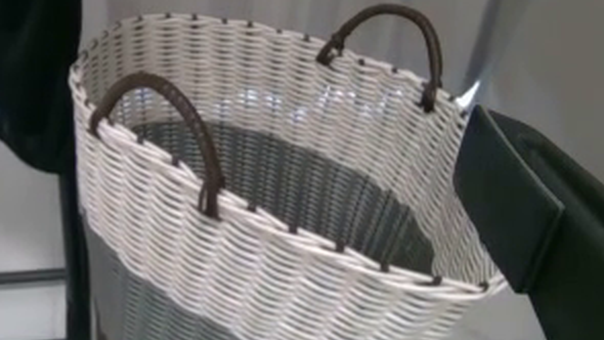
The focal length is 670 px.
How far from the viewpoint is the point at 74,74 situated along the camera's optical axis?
2.043 feet

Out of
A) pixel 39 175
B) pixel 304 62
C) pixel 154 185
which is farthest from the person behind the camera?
pixel 39 175

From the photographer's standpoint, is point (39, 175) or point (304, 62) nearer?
point (304, 62)

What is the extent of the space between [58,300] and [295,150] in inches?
17.38

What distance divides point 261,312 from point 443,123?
301mm

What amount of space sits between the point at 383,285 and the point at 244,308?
0.417ft

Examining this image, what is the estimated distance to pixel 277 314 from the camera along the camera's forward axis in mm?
562

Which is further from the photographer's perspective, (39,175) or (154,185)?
(39,175)

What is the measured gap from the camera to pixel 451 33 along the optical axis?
5.570 feet

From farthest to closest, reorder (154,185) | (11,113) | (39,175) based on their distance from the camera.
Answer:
(39,175) → (11,113) → (154,185)

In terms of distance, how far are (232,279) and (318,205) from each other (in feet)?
1.12

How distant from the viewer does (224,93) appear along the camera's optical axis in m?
0.87

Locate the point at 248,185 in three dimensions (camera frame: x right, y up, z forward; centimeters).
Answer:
(-7.4, -2.1, 91.7)

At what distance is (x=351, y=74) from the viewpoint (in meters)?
0.80

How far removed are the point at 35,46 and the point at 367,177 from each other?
426 millimetres

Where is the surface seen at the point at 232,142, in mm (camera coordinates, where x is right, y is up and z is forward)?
(-95, 37, 898)

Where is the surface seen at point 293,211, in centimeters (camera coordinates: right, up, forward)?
(-1.4, -5.5, 90.4)

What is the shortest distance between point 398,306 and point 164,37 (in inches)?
19.12

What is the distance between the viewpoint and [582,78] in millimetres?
1397

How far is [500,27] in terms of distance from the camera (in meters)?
1.65

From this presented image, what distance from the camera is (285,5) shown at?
1.50 m

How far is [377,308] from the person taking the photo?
1.714 ft

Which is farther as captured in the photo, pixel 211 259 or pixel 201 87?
pixel 201 87
